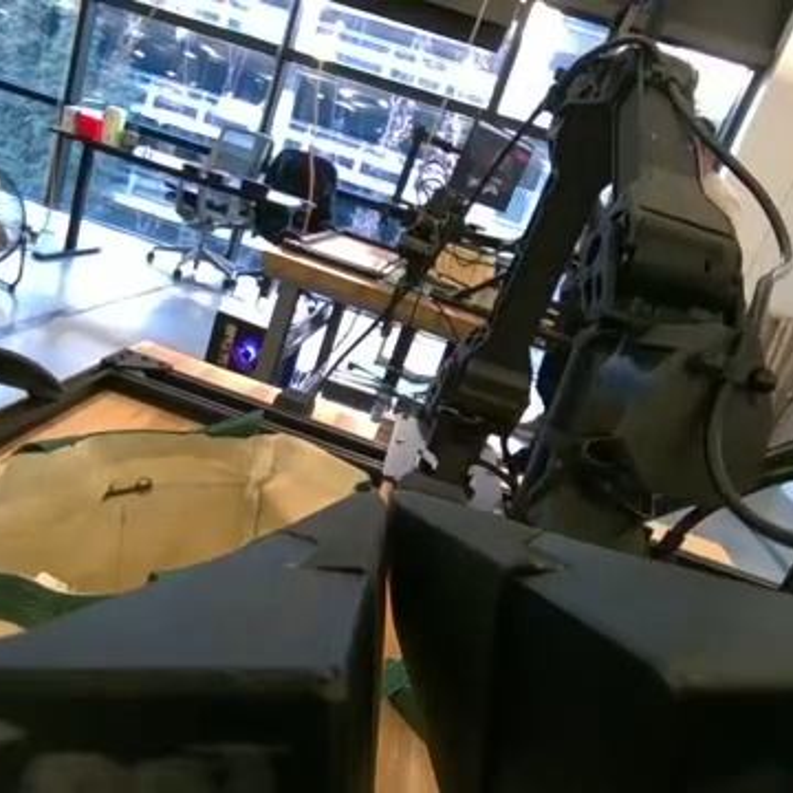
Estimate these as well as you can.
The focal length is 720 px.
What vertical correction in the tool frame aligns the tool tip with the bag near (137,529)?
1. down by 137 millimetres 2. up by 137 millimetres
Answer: 1
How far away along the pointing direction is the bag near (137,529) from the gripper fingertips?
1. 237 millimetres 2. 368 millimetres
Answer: 1
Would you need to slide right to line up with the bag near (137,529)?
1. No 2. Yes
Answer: 1
